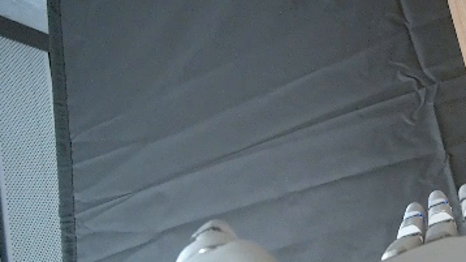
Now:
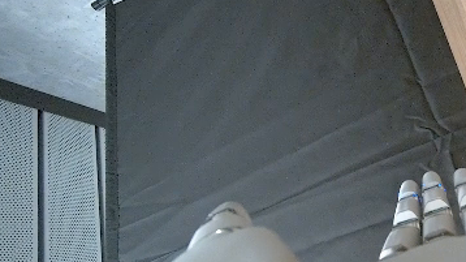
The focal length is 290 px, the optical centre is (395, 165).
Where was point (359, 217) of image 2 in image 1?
[334, 167]
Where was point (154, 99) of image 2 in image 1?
[105, 22]
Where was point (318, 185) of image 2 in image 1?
[291, 132]
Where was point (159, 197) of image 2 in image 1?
[116, 134]
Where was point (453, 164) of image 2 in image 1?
[437, 118]
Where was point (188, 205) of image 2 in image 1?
[148, 144]
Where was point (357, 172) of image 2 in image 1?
[333, 120]
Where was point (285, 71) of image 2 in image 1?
out of view
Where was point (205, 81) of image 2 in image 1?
[164, 5]
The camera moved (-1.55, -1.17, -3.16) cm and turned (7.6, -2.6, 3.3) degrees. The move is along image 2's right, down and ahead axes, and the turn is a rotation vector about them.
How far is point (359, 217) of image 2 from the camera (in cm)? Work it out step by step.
Match in image 1: (334, 167)
Lens distortion: small, but non-square pixels can throw off triangulation
Depth ≈ 55.0 cm
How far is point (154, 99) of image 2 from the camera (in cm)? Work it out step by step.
Match in image 1: (105, 22)
Lens distortion: small, but non-square pixels can throw off triangulation
Depth ≈ 73.3 cm
